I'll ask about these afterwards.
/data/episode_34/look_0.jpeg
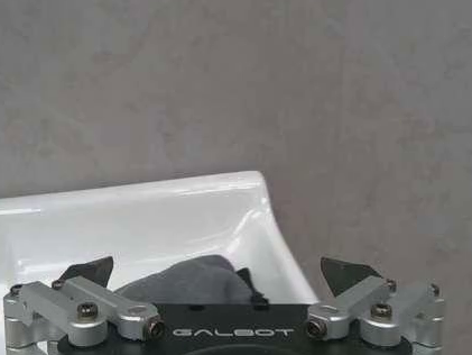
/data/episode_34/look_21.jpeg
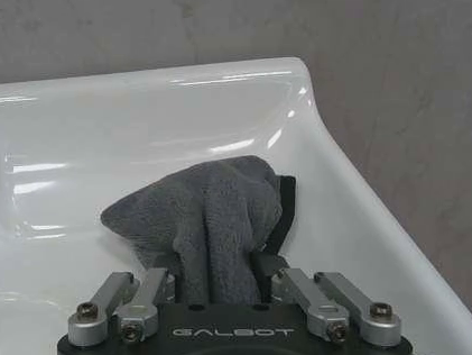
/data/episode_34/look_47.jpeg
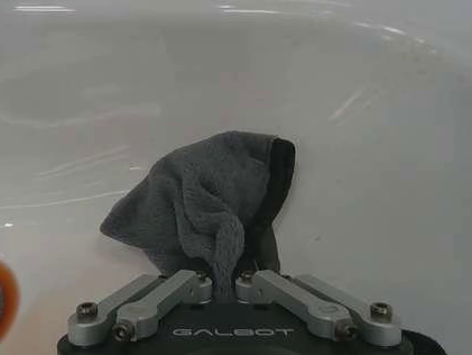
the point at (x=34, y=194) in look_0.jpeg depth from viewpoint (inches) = 14.3
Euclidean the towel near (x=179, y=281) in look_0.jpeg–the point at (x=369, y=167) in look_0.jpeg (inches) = 9.3
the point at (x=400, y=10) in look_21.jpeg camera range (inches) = 13.1
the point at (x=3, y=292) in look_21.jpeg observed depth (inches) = 9.4
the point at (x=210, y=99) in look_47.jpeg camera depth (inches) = 9.3
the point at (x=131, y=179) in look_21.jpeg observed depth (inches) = 11.3
